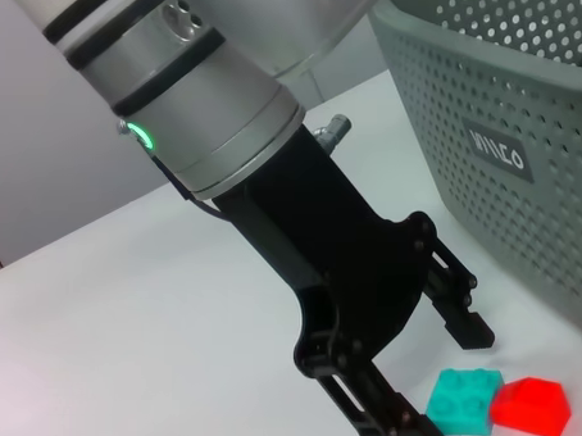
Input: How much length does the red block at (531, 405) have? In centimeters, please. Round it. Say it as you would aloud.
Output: three centimetres
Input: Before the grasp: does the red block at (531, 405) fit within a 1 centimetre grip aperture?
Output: no
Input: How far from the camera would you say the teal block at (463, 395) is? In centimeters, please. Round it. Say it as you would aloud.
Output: thirty-six centimetres
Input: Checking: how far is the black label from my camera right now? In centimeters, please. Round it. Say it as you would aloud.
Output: thirty-four centimetres
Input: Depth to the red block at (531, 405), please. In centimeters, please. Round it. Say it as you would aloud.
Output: thirty-four centimetres
